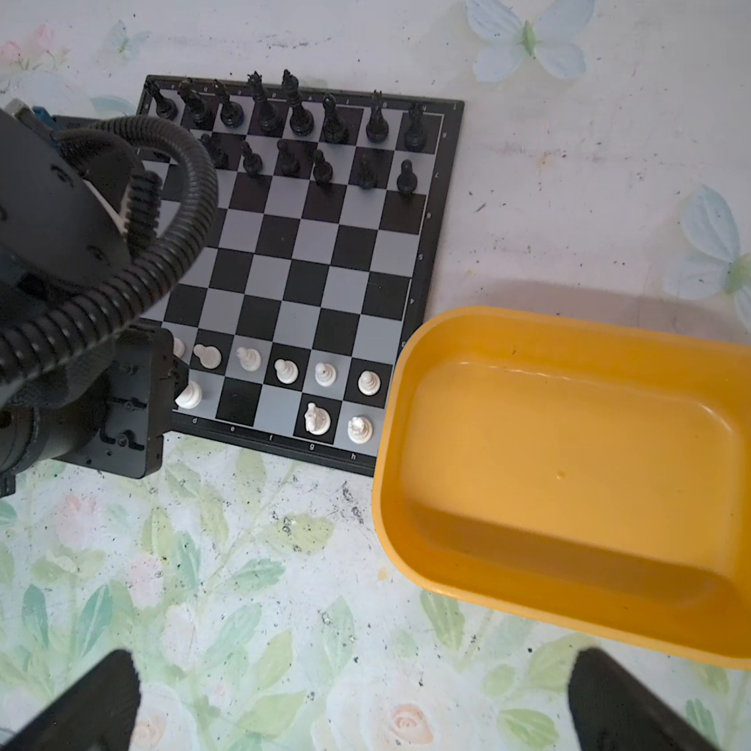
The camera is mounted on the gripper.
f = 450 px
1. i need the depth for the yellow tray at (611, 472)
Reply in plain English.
It's about 31.0 cm away.
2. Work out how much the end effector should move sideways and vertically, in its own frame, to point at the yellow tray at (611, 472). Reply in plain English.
You'd move 18.2 cm right and 8.4 cm down.
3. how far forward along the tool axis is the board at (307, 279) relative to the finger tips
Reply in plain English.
Approx. 29.6 cm.
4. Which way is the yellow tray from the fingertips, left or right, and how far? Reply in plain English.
My estimate is 18.2 cm right.
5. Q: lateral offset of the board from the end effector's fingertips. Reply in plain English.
3.3 cm left, roughly.
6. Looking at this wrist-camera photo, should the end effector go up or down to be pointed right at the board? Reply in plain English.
Up.
